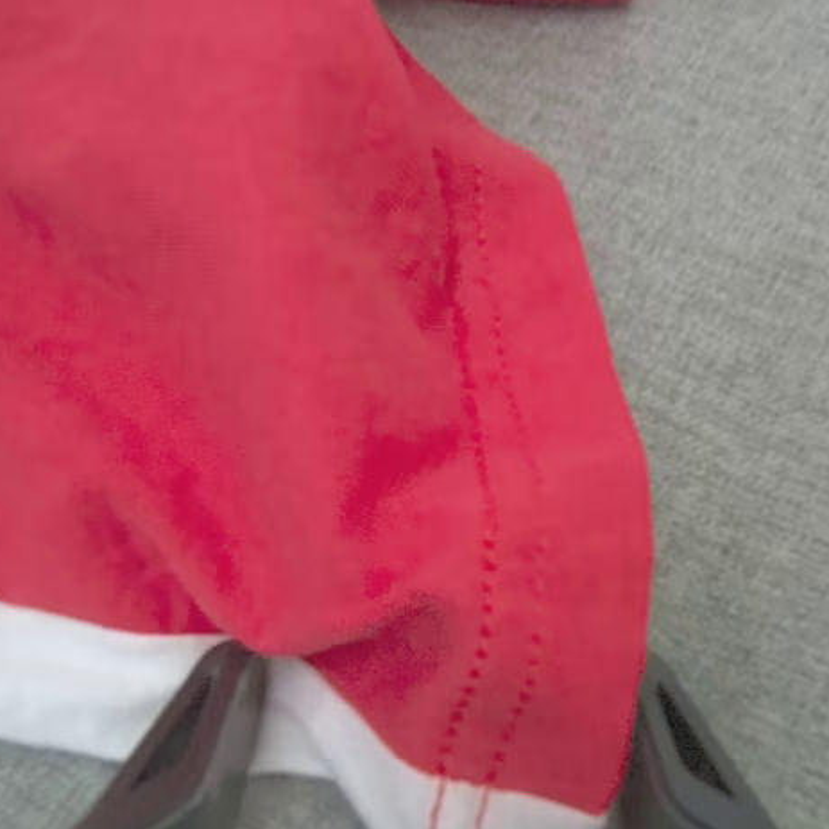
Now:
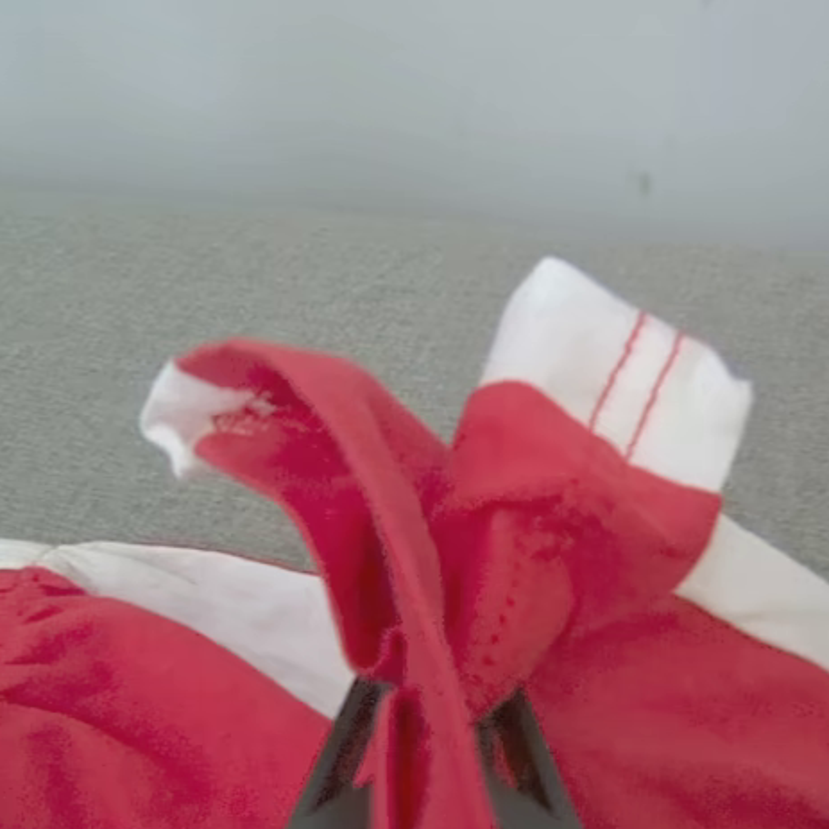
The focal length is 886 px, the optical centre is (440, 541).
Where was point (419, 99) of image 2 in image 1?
out of view
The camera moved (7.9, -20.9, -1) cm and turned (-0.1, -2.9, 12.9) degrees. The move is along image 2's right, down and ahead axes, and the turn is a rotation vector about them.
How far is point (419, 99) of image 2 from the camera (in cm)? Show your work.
In image 1: out of view, so can't triangulate
Depth by eye ≈ 40.7 cm
